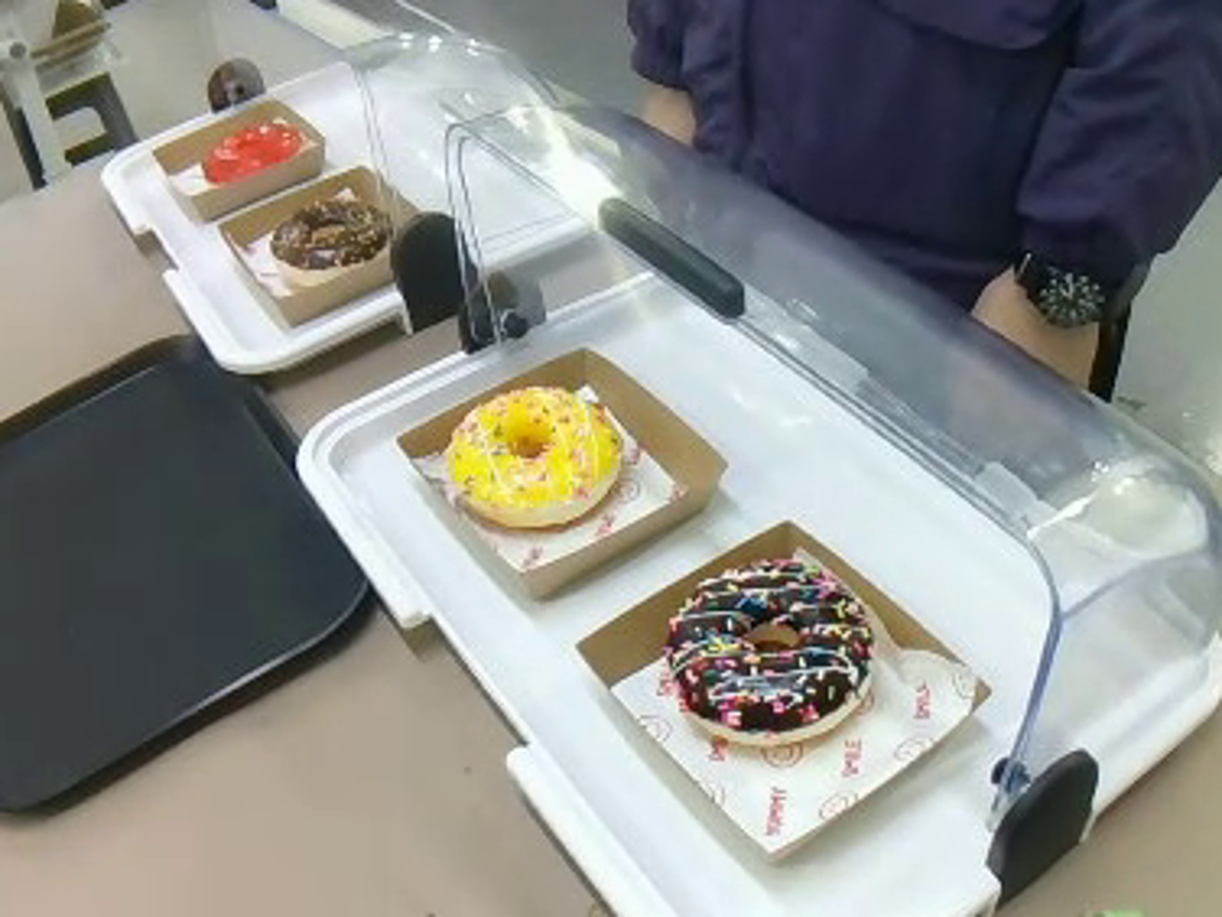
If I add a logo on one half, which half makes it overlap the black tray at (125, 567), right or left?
left
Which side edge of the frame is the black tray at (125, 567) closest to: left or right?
left
